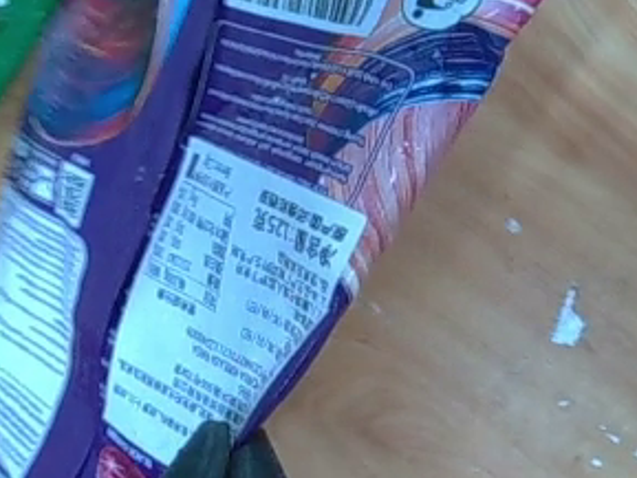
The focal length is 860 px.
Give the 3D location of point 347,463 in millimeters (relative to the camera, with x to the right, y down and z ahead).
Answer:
(8, 61, 227)

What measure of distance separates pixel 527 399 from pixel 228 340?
107 mm

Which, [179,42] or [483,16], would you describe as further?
[179,42]

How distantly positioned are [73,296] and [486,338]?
105 millimetres

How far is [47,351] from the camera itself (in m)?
0.181

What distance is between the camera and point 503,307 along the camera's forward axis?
8.70 inches

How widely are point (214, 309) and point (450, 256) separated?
90 millimetres

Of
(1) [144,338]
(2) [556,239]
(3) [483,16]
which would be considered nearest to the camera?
(3) [483,16]

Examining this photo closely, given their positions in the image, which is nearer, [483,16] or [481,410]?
[483,16]

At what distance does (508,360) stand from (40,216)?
0.121m

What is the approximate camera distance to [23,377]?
0.613ft

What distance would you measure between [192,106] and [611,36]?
4.37 inches

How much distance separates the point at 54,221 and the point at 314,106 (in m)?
0.073

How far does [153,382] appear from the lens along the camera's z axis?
6.19 inches

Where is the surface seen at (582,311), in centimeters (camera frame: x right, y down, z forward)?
(6.7, 1.9, 22.0)

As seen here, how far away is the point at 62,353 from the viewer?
0.177 metres

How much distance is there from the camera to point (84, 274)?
173 millimetres

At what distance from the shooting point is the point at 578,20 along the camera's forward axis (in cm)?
21.4

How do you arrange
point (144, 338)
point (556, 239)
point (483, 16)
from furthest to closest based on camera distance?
point (556, 239), point (144, 338), point (483, 16)

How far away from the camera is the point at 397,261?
0.222 meters

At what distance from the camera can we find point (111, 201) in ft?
0.557

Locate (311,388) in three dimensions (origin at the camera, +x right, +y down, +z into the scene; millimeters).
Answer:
(-2, 40, 226)
